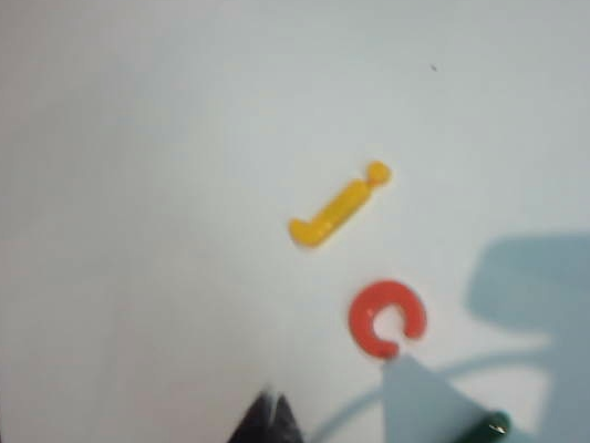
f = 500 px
If you measured from the camera, would the surface at column 362, row 244 or the surface at column 48, row 239 be closer? The surface at column 362, row 244
The surface at column 554, row 204 or the surface at column 131, row 197: which one is nearer the camera? The surface at column 554, row 204
Depth of the surface at column 282, row 257 from the viewer (mm)? No need to be exact. Roughly 185 millimetres
Looking at this photo, what's the depth of the surface at column 391, row 247 (mm)? No need to be exact. Roughly 167 millimetres
